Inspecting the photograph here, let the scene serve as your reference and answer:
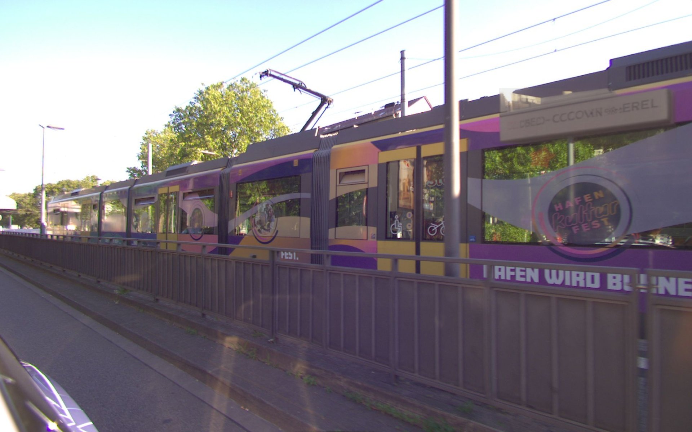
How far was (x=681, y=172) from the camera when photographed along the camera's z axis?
11.7 ft

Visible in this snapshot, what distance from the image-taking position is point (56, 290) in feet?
23.9

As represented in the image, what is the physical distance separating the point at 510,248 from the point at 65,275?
9523mm

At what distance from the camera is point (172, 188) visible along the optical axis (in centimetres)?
1104

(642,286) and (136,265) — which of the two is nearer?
(642,286)

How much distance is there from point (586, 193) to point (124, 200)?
48.2 ft

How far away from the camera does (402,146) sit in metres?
5.71

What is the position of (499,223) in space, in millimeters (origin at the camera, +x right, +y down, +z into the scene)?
(2068, 109, 4671)

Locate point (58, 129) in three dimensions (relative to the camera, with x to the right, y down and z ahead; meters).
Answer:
(-9.58, -2.83, 12.21)

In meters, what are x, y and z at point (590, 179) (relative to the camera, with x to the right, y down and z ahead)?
(2.82, -0.39, 4.06)

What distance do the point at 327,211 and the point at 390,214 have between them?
3.87ft

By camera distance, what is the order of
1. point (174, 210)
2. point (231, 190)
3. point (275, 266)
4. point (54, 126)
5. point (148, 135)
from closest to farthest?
point (275, 266) → point (231, 190) → point (174, 210) → point (54, 126) → point (148, 135)

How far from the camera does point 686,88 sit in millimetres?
3574

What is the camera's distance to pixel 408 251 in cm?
554

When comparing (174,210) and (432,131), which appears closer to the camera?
(432,131)

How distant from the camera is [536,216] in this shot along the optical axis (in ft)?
14.5

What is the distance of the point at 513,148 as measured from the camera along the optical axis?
4.59 meters

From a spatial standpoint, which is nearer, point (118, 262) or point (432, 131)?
point (432, 131)

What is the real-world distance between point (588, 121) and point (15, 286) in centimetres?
1171

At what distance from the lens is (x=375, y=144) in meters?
6.04

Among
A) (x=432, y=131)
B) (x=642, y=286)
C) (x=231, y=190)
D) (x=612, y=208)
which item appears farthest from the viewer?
(x=231, y=190)

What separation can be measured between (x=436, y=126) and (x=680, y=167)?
9.09 feet

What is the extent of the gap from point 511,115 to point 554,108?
1.61 ft
